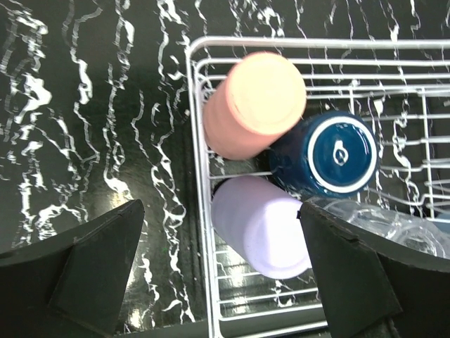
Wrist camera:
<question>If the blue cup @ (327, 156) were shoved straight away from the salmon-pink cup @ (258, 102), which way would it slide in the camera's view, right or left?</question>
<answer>Right.</answer>
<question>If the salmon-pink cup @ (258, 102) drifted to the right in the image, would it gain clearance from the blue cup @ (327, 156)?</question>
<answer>No.</answer>
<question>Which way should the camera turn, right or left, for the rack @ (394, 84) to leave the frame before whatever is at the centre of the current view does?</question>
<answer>Left.</answer>
